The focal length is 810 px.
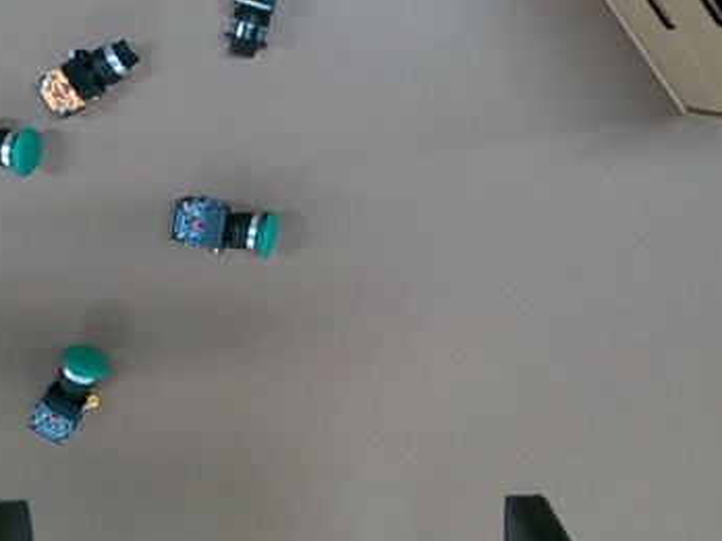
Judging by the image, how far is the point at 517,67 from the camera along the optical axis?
623 mm

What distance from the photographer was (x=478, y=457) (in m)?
0.708

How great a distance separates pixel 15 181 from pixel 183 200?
0.141 m

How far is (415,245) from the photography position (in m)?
0.658

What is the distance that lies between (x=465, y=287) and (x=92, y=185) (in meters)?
0.315

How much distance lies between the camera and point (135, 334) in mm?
671

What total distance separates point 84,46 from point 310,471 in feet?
1.318

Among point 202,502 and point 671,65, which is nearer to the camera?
point 671,65

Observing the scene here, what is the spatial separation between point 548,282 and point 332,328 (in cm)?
18.1

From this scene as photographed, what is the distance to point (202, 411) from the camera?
2.266 ft

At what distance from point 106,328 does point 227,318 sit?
0.102 m

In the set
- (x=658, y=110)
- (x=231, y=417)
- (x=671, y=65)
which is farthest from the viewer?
(x=231, y=417)

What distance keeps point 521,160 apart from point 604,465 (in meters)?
0.277

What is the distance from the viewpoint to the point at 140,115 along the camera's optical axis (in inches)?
24.53

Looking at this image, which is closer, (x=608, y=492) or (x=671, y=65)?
(x=671, y=65)

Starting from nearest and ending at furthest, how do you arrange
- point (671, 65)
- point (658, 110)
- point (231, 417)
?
point (671, 65) → point (658, 110) → point (231, 417)

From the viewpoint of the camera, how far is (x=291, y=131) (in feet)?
2.069

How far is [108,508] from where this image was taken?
71.2 cm

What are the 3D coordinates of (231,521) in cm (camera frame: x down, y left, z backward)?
(22.1, 11.5, -71.8)

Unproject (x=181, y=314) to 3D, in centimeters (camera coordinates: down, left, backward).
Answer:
(3.6, 15.0, -66.7)

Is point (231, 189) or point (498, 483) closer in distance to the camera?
point (231, 189)

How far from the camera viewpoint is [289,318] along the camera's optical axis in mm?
671

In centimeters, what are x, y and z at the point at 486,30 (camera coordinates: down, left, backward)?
(-18.6, -9.6, -61.5)
